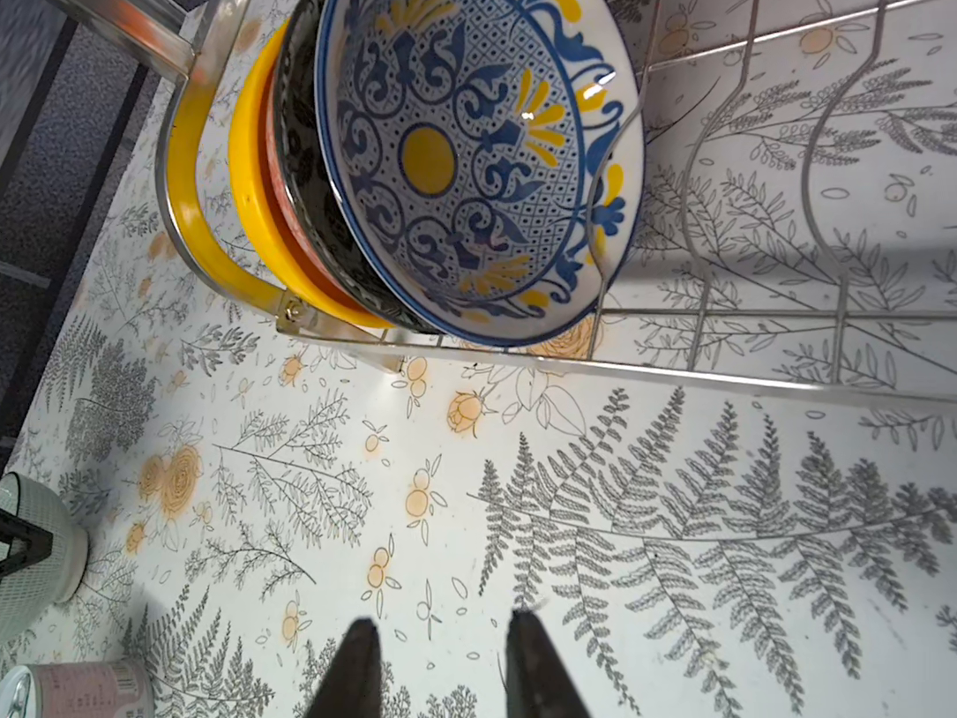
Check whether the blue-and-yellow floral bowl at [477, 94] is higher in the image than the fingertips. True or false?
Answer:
True
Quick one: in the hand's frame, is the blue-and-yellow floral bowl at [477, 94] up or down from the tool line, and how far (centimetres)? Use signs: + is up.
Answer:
5.7
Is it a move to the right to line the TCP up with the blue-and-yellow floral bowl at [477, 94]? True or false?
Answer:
True
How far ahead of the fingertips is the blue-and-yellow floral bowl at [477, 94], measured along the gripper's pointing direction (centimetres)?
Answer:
16.8
